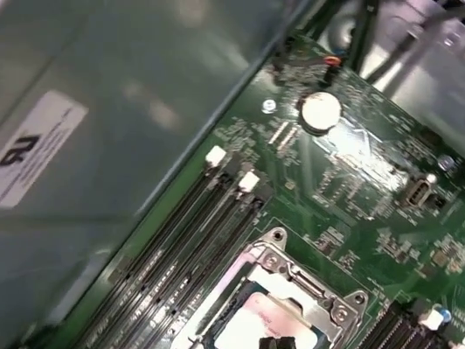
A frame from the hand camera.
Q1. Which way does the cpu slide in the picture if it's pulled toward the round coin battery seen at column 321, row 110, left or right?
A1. right

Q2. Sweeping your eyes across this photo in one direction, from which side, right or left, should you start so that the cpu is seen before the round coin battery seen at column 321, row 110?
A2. left

